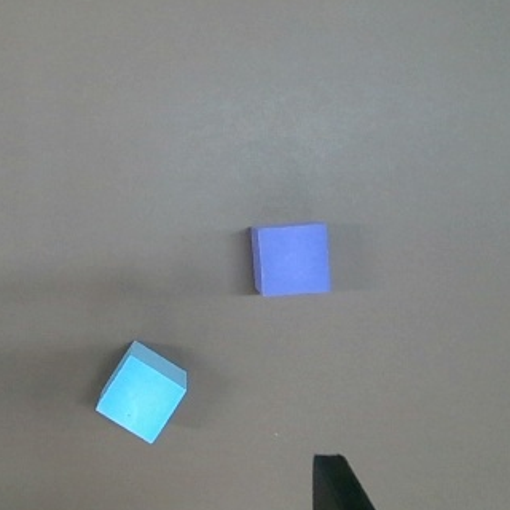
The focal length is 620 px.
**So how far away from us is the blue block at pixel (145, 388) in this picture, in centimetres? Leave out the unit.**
54.4

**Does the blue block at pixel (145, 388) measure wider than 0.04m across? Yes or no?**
yes

